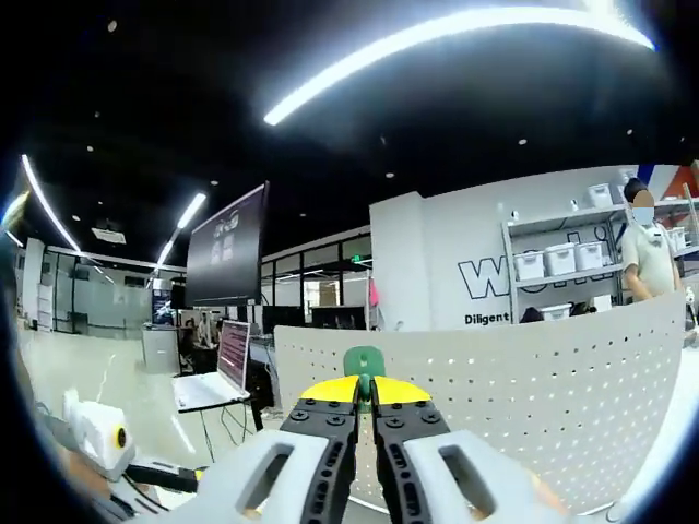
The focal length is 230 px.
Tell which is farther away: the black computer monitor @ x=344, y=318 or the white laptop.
the black computer monitor

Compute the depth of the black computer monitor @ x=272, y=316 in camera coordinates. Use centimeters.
275.6cm

